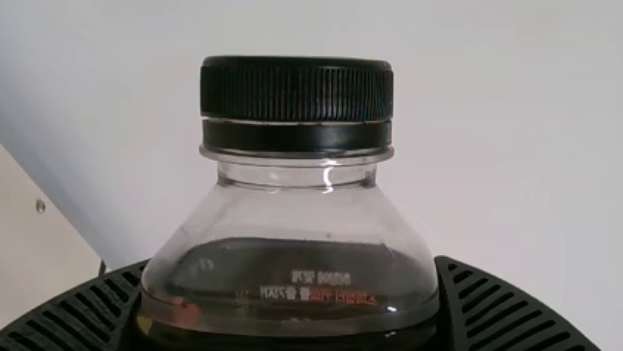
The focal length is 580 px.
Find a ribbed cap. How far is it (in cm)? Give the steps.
Pixel: (252, 89)
Endpoints: (296, 58), (296, 121)
Size in the image = 121 − 58 = 63 px
Real size ≈ 1.0 cm
Distance from the camera = focal length × real size / size in the image = 580 × 1.0 / 63 = 9.2 cm
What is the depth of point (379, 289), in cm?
10.1
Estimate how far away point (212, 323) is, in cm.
9.7
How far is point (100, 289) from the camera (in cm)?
11.4
